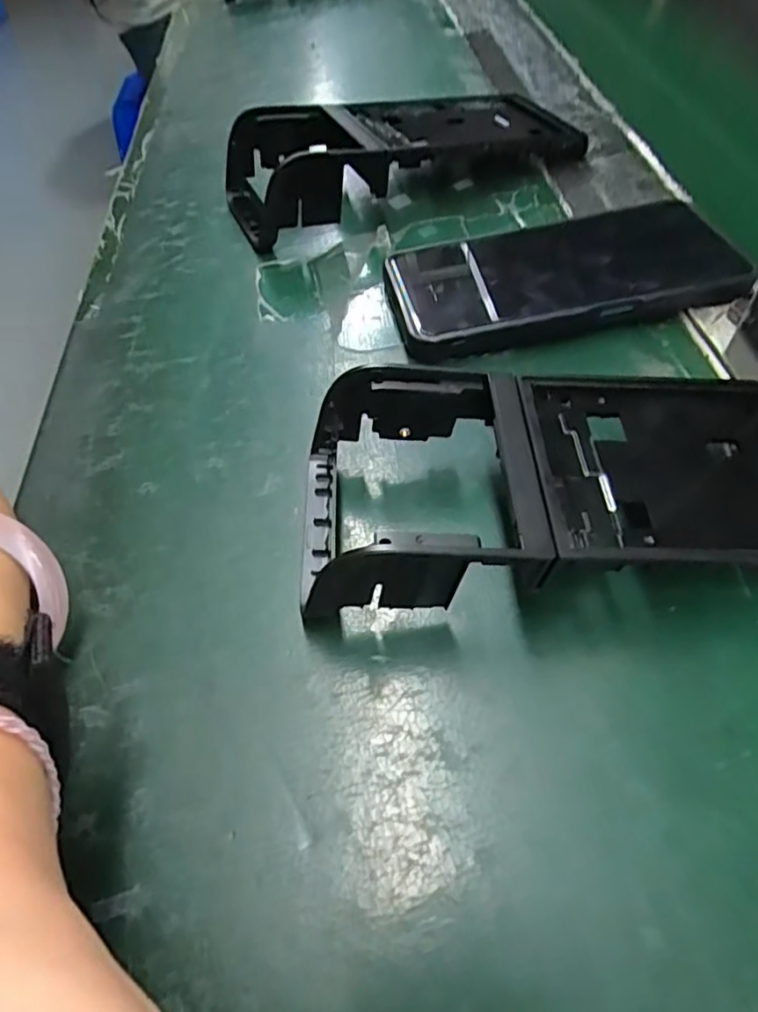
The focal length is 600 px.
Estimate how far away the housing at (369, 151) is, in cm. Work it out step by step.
Opposite edges: (233, 218), (560, 117)
Physical size ≈ 21.0 cm
Size in the image = sqrt((560 - 233)^2 + (218 - 117)^2) = 342 px
Distance from the camera = focal length * physical size / size in the image = 600 * 21.0 / 342 = 36.8 cm
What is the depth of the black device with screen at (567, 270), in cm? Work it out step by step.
Opposite edges: (392, 312), (733, 247)
Physical size ≈ 17.4 cm
Size in the image = sqrt((733 - 392)^2 + (312 - 247)^2) = 347 px
Distance from the camera = focal length * physical size / size in the image = 600 * 17.4 / 347 = 30.1 cm
